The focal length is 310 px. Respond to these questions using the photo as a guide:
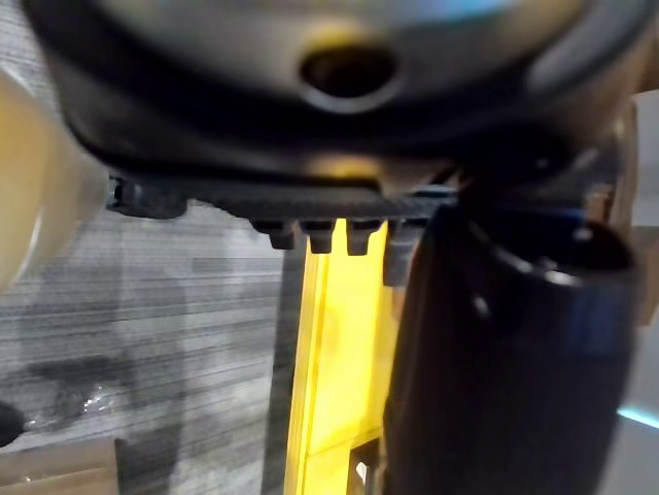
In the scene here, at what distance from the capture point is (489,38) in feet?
0.13

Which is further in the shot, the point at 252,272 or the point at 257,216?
the point at 252,272

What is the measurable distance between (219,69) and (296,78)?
10 mm

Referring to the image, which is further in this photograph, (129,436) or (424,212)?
(129,436)

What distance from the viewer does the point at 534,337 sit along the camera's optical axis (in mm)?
45

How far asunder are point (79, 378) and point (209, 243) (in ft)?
1.10

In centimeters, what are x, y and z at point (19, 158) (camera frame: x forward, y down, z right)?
(12.4, -4.4, -13.5)

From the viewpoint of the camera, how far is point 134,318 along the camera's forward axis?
23.28 inches

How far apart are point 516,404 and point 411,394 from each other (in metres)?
0.02

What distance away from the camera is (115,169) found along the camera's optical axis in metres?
0.05

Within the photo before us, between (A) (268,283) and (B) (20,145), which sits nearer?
(B) (20,145)

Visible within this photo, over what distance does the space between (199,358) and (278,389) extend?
0.25 metres

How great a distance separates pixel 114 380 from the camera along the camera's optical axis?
0.59 metres

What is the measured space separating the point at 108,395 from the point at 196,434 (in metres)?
0.22

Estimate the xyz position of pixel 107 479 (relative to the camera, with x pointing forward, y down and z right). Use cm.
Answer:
(44.1, 31.4, -34.7)

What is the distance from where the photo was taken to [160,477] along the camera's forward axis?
68.0 centimetres

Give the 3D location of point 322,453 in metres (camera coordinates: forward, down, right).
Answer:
(0.663, 0.408, -0.046)

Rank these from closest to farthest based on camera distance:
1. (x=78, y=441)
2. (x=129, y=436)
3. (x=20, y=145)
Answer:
(x=20, y=145), (x=78, y=441), (x=129, y=436)

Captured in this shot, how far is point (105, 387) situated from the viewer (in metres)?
0.58

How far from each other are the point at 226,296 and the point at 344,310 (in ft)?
0.93

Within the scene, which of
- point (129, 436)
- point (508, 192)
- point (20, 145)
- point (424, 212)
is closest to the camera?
point (508, 192)

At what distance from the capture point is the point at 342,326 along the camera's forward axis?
62.1 centimetres

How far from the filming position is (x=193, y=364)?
0.68 metres
